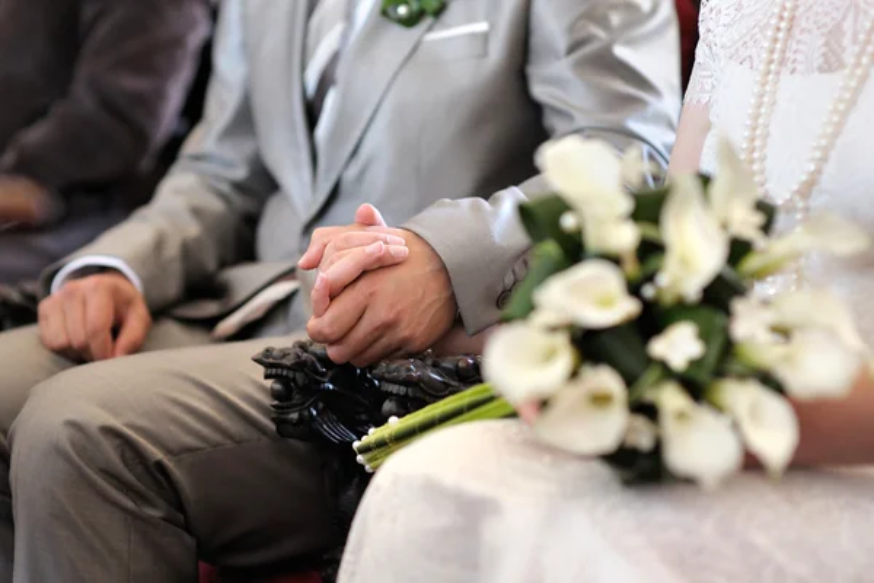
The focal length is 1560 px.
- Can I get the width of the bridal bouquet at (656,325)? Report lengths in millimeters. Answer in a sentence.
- The real-world width of the bridal bouquet at (656,325) is close to 231 millimeters.
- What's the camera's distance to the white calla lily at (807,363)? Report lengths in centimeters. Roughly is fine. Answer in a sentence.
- The z-distance from the camera to the white calla lily at (807,363) is 108 centimeters.
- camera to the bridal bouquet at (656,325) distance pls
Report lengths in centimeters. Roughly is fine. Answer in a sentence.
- The depth of the bridal bouquet at (656,325) is 114 centimeters.
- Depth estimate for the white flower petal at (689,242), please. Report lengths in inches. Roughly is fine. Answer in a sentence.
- In camera coordinates, the white flower petal at (689,242) has a depth of 42 inches.
